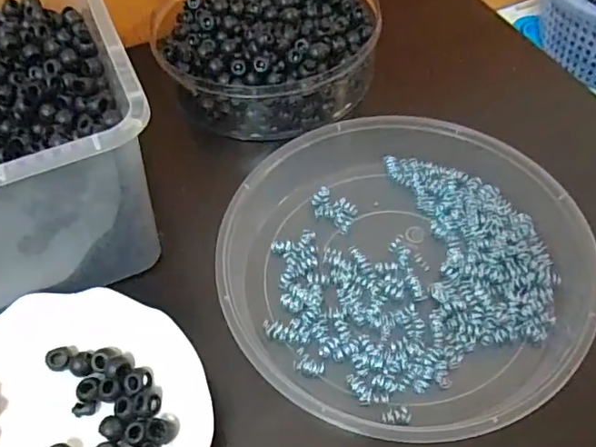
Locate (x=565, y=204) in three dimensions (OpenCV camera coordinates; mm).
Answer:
(180, -12, 350)

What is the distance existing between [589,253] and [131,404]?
0.293 meters

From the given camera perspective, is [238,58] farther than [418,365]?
Yes

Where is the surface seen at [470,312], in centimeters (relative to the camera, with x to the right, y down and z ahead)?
(11.0, 5.8, 33.0)

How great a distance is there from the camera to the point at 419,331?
0.324 meters

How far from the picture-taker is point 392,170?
0.409 m

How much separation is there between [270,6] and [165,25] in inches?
3.99

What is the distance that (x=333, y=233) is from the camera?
0.376 meters

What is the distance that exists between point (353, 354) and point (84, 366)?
0.541ft

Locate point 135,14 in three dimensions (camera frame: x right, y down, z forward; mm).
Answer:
(-151, -194, 493)

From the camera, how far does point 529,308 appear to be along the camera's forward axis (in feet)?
1.079

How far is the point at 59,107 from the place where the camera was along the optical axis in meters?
0.376

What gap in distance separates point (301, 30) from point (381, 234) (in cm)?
20.0

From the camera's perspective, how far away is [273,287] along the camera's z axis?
35.3 cm

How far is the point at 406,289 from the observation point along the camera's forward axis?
1.123ft

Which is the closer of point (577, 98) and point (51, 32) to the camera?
point (51, 32)

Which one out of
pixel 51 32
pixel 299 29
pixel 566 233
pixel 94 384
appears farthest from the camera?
pixel 299 29

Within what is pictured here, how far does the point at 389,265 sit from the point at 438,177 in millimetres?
91

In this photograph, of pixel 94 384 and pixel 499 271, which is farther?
pixel 499 271

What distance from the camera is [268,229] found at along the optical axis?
382 mm

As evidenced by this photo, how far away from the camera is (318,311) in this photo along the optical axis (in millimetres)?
336

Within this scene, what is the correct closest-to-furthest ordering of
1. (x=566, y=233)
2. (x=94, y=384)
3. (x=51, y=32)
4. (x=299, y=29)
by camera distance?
(x=94, y=384), (x=566, y=233), (x=51, y=32), (x=299, y=29)

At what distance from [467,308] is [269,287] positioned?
13.1 centimetres
